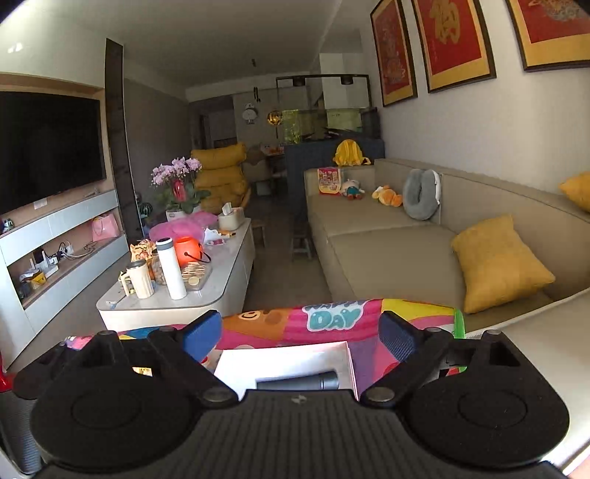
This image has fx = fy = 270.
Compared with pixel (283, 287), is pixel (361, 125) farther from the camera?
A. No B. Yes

B. Yes

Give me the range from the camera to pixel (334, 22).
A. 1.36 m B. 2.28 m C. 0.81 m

B. 2.28 m

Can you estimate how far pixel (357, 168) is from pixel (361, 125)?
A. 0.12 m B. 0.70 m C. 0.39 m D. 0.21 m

B. 0.70 m

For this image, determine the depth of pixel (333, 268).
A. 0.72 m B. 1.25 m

B. 1.25 m

